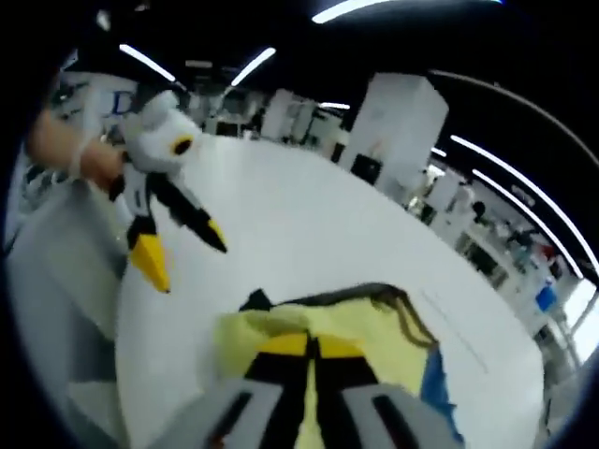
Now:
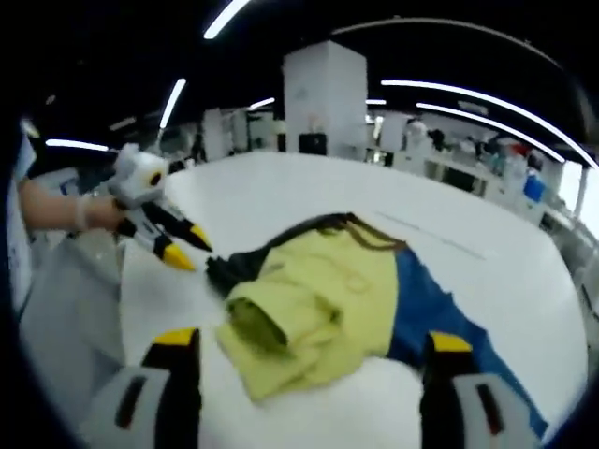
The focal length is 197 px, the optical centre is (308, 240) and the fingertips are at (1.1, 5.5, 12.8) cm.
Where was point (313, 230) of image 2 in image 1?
[367, 298]
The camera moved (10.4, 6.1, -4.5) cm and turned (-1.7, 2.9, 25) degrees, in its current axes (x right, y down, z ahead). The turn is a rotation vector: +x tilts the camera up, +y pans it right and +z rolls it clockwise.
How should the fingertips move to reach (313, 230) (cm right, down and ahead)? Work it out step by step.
Same point in image 1: (367, 298)
Lens distortion: too large to triangulate
Depth ≈ 37.1 cm
Right of the camera = (x - centre x) * depth / focal length = (313 - 308) * 37.1 / 197 = 0.9 cm
Down from the camera = (y - centre y) * depth / focal length = (230 - 240) * 37.1 / 197 = -1.9 cm
Offset = (right, down, depth) - fingertips = (0.9, -1.9, 37.1) - (1.1, 5.5, 12.8) = (-0.2, -7.4, 24.3) cm
Would closing now pinch that exact spot? no
